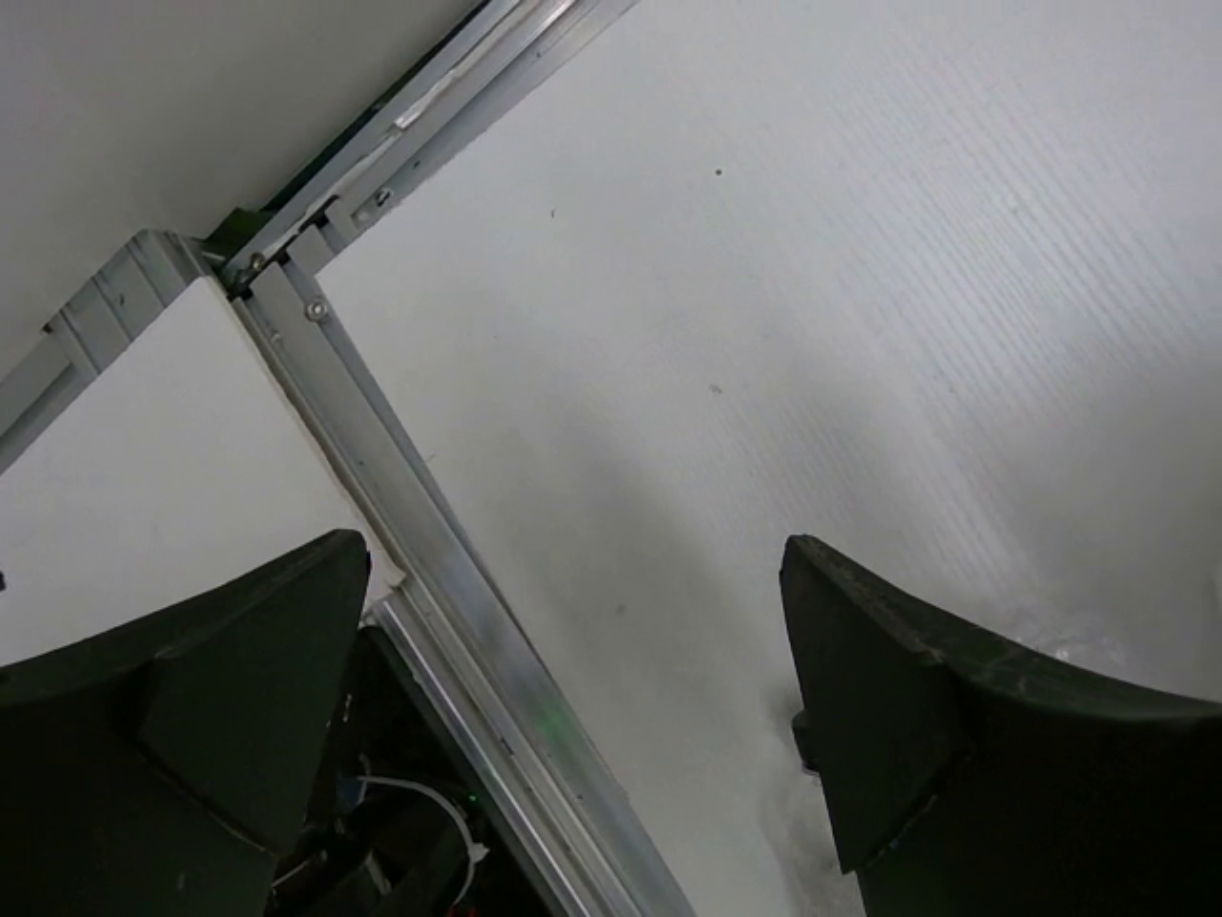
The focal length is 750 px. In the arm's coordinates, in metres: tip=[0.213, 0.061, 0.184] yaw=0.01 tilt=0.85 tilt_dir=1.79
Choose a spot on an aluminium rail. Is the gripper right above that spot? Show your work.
Aluminium rail: at (411, 554)
Spot straight below the gripper: (683, 482)
Error right in the picture ≈ -0.136 m
Error up in the picture ≈ -0.040 m
Picture right, in the arm's axes = (cos(yaw), sin(yaw)) = (cos(0.01), sin(0.01)) = (1.000, 0.010)
Picture up, in the arm's axes = (-sin(yaw), cos(yaw)) = (-0.010, 1.000)
Move = error right · picture right + error up · picture up = -0.136 · (1.000, 0.010) + (-0.040) · (-0.010, 1.000) = (-0.136, -0.041) m
Goal = tip + move = (0.213, 0.061) + (-0.136, -0.041) = (0.077, 0.020) m
Distance to move = √((-0.136)² + (-0.041)²) = 0.142 m
Lined up (within 0.02 m)? 0.142 ≥ 0.02, so no
